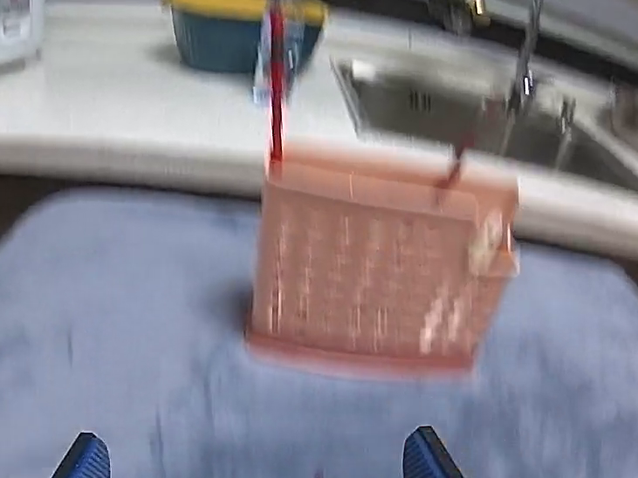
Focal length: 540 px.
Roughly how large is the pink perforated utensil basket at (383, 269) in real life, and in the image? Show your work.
True size ≈ 15.8 cm
Opposite edges: (374, 370), (398, 156)
Size in the image = √((398 - 374)² + (370 - 156)²) = 215 px
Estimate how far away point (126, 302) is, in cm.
42.9
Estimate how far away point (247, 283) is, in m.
0.466
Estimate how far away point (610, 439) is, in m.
0.339
